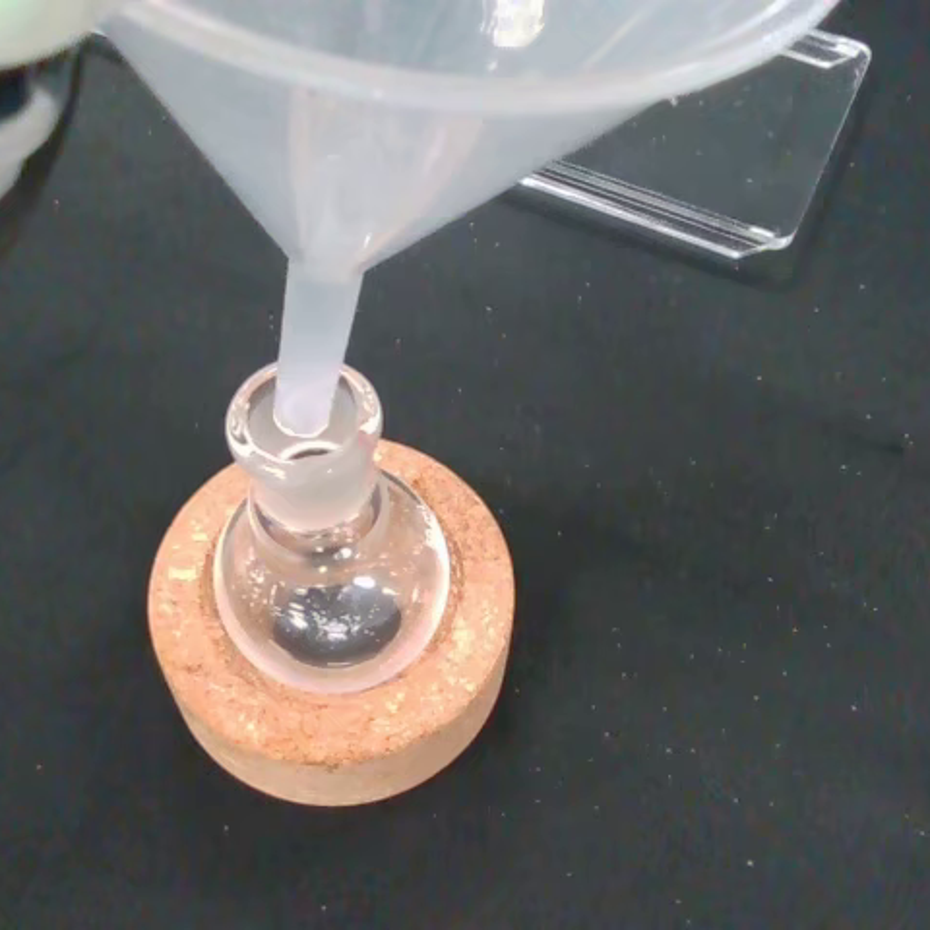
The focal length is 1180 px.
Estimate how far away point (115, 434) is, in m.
0.31
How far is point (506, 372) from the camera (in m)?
0.32
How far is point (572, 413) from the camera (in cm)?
31.3
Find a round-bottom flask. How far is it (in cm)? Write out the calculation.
Position in the image: (332, 566)
Endpoints: (224, 528), (439, 533)
Span in the image = √((439 − 224)² + (533 − 528)²) = 215 px
Physical span ≈ 4.5 cm
Distance = focal length × physical span ÷ span in the image = 1180 × 4.5 ÷ 215 = 24.7 cm
